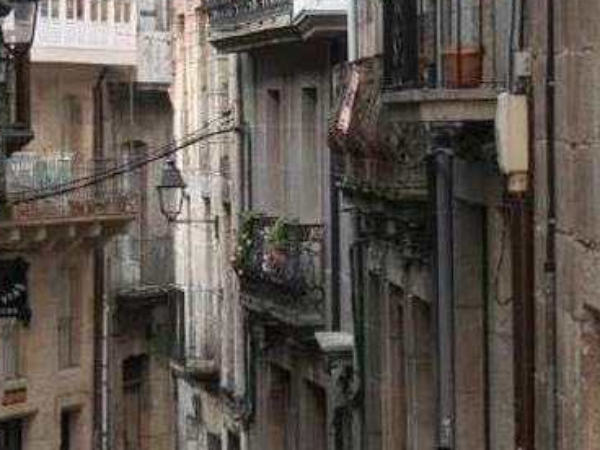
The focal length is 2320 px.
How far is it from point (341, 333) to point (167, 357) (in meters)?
21.1

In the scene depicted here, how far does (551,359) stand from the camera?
11.3 meters

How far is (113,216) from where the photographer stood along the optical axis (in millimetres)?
37846

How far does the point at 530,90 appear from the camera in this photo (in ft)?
38.6

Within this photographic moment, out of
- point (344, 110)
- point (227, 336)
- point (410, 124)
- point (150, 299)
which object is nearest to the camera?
point (410, 124)

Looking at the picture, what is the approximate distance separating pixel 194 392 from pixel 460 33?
23.0m

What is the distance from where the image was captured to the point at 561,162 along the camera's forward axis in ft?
35.6

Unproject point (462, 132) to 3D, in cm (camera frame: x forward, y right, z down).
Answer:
(1450, 101, -57)

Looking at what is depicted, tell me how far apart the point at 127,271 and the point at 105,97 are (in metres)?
3.58

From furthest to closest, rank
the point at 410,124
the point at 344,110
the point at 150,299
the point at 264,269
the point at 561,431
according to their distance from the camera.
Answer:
the point at 150,299 > the point at 264,269 > the point at 344,110 > the point at 410,124 > the point at 561,431

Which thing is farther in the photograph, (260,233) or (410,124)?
(260,233)

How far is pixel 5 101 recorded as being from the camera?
18.2 metres

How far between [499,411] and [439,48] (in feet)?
7.59

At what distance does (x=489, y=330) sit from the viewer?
15021 mm

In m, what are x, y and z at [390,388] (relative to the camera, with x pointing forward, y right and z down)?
(19.68, 0.77, 1.39)

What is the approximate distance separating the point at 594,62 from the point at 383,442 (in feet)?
34.2

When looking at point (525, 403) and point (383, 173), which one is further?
point (383, 173)

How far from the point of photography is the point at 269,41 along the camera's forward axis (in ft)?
85.8

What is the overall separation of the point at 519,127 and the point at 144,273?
103 feet

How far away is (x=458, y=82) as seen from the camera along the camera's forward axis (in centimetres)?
1373

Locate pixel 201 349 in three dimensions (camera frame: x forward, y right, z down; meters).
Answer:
(35.10, -1.49, 1.88)

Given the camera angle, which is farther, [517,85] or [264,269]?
[264,269]

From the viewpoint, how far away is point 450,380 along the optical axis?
1566 cm
